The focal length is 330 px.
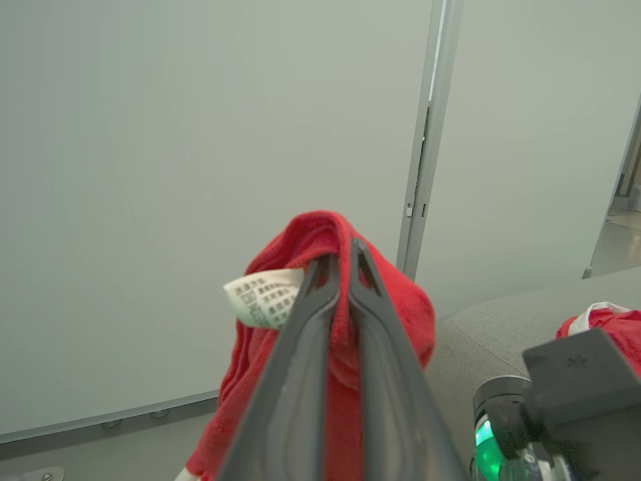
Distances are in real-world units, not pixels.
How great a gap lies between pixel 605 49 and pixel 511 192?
550 mm

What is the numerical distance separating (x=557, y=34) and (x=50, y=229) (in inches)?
49.28

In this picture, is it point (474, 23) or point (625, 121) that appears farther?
point (625, 121)

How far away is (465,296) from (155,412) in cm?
89.7

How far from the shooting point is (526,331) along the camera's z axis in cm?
54.9

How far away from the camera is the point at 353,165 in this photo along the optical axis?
0.71m

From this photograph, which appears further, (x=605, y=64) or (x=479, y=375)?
(x=605, y=64)

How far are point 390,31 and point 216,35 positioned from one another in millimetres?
350

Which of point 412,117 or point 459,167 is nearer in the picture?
point 412,117

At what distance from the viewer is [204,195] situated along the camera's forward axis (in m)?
0.60

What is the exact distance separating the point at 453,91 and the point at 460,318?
529 millimetres

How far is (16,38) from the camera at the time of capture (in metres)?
0.42

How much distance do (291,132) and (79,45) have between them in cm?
34.4

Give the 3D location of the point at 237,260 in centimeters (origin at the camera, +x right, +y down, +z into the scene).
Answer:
(-16.5, 3.9, 66.5)

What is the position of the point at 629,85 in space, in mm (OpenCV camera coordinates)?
(1076, -541, 1036)

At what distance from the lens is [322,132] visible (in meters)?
0.66

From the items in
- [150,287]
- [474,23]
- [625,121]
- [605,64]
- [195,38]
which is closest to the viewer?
[195,38]

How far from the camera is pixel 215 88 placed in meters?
0.55

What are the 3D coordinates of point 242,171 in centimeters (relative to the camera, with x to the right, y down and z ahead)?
(-14.5, -13.0, 61.4)

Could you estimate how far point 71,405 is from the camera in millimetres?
617

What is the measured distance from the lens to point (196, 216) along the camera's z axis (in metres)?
0.60

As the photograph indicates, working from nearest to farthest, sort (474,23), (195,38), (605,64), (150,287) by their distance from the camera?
(195,38)
(150,287)
(474,23)
(605,64)

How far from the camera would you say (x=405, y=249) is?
2.789ft
